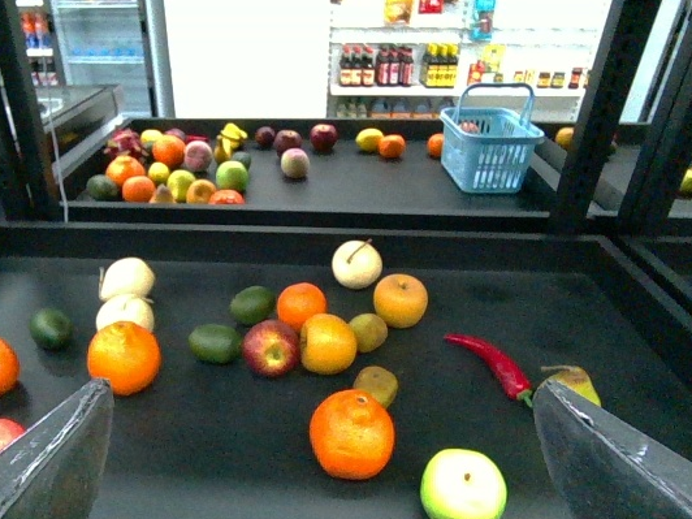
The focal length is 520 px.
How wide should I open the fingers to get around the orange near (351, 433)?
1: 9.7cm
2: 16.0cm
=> 1
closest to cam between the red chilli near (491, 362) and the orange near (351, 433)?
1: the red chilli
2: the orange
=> 2
